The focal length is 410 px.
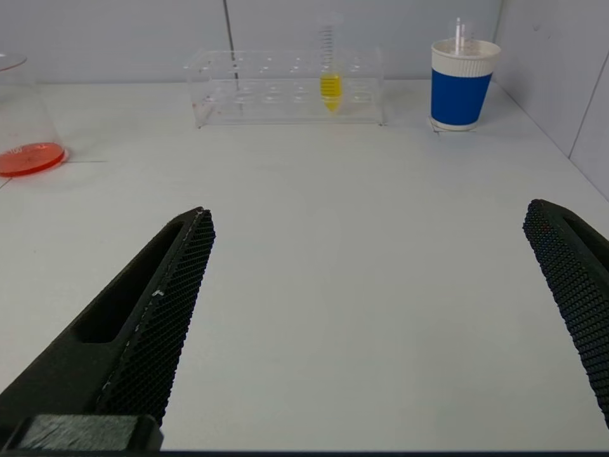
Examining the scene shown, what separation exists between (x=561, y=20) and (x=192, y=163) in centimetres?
43.5

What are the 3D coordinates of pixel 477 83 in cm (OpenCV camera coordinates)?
(19.3, -16.2, 44.8)

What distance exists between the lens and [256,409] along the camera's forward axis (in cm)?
22.6

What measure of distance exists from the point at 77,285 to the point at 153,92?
0.419 m

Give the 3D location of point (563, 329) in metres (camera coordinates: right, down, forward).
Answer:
(0.166, 0.065, 0.250)

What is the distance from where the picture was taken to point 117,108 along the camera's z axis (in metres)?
0.599

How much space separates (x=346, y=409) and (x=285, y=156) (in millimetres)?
299

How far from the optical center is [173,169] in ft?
1.476

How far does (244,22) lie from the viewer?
62.4 cm

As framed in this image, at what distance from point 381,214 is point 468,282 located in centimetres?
10.1

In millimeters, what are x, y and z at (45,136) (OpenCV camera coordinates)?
(-271, -96, 457)

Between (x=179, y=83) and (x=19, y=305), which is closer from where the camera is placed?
(x=19, y=305)

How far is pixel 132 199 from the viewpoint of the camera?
0.405m

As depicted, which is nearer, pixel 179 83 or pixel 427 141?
pixel 427 141

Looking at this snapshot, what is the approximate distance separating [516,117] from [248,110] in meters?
0.348

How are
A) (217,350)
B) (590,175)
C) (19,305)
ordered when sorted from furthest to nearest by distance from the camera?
(590,175) > (19,305) > (217,350)

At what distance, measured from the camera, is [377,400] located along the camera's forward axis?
8.82 inches

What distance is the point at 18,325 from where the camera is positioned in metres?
0.286

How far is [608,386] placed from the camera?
80 millimetres

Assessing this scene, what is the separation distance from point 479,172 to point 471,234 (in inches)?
4.22

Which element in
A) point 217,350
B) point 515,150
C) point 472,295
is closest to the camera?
point 217,350

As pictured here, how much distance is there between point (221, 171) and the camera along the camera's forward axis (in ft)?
1.442
